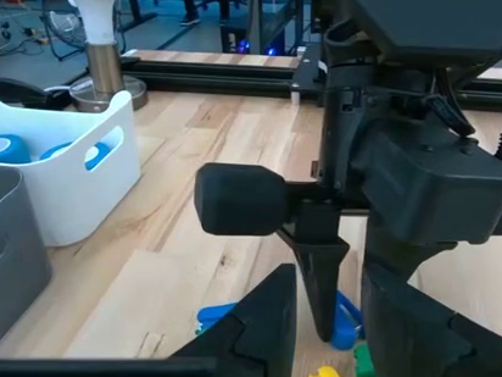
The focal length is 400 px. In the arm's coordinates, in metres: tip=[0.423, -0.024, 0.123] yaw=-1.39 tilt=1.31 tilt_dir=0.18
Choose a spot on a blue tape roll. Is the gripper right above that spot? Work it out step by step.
Blue tape roll: at (1, 148)
Spot straight below the gripper: below the image
Error right in the image ≈ -0.295 m
Error up in the image ≈ 0.265 m
Image right, in the arm's axes = (cos(yaw), sin(yaw)) = (cos(-1.39), sin(-1.39)) = (0.180, -0.984)
Image up, in the arm's axes = (-sin(yaw), cos(yaw)) = (0.984, 0.180)
Move = error right × image right + error up × image up = -0.295 × (0.180, -0.984) + 0.265 × (0.984, 0.180) = (0.208, 0.338) m
New position = tip + move = (0.423, -0.024) + (0.208, 0.338) = (0.631, 0.314) m
Length of the move = √(0.208² + 0.338²) = 0.397 m
Lined up (within 0.02 m)? 0.397 ≥ 0.02, so no
